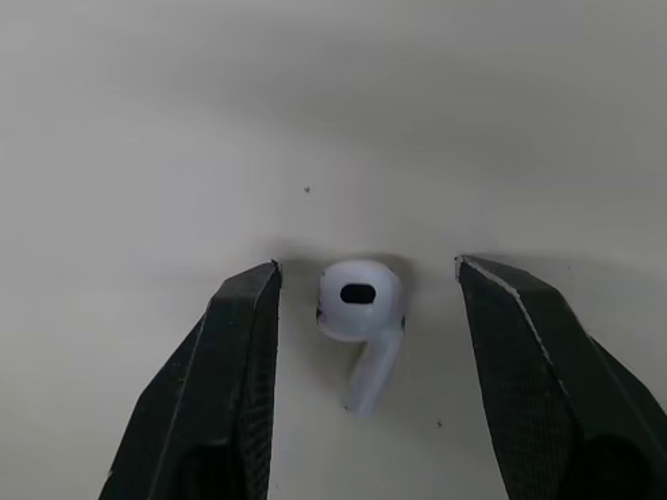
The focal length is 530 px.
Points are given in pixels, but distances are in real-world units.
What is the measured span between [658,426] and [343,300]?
5.4cm

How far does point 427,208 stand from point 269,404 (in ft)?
0.153

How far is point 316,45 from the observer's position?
10.1cm

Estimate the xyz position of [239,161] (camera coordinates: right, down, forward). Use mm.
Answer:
(-19, -17, 104)

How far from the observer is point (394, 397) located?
106 millimetres

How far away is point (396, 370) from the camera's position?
0.346ft

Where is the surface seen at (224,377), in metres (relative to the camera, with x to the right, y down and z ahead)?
(-0.014, 0.016, 0.067)

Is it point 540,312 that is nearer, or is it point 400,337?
point 540,312

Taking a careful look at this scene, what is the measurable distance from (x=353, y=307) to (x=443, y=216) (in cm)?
2.5

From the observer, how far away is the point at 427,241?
0.104 m

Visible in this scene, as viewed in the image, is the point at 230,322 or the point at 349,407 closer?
the point at 230,322

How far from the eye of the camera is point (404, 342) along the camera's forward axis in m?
0.106

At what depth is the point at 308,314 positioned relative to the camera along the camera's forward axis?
0.349 ft

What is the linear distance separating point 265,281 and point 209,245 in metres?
0.019

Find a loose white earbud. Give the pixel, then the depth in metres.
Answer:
(361, 311), 0.101 metres

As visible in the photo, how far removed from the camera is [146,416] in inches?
2.56

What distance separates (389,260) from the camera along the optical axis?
0.343 feet
